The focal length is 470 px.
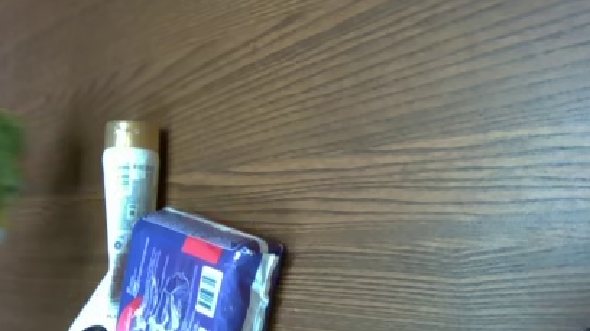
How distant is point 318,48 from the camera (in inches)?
14.63

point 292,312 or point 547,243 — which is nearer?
point 547,243

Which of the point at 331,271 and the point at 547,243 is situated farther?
the point at 331,271

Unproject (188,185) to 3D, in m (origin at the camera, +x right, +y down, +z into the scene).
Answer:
(-0.096, 0.019, 0.439)

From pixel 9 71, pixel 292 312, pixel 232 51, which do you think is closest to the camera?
pixel 292 312

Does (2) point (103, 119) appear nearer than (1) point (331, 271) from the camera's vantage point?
No

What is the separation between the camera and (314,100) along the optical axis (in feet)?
1.211

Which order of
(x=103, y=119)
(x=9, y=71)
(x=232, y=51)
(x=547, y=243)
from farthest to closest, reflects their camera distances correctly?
(x=9, y=71)
(x=103, y=119)
(x=232, y=51)
(x=547, y=243)

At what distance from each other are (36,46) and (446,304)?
58.3cm

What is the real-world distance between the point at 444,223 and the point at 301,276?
0.393ft

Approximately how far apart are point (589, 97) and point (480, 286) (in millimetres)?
130

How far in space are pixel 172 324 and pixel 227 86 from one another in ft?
0.667

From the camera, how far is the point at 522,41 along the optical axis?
11.13 inches

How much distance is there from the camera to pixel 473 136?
0.294 metres

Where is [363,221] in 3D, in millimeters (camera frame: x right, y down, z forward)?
(50, 40, 333)

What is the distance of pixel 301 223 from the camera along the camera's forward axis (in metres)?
0.363

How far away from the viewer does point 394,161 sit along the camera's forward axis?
0.324m

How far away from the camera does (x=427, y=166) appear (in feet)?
1.018

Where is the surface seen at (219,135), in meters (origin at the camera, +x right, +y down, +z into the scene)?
(-0.066, -0.027, 0.424)

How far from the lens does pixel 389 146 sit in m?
0.328

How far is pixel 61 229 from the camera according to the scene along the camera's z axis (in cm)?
55.0

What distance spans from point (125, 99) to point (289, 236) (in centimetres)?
25.3

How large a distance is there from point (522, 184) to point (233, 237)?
0.206 meters
